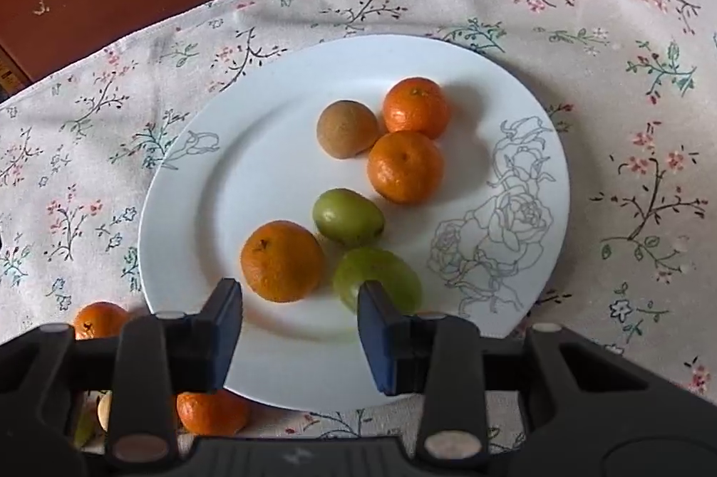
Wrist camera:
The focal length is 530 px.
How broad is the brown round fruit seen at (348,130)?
approx. 30 millimetres
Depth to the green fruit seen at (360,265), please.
approx. 199 millimetres
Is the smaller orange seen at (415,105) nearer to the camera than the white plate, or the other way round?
the smaller orange
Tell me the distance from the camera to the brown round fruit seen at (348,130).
approx. 250 millimetres
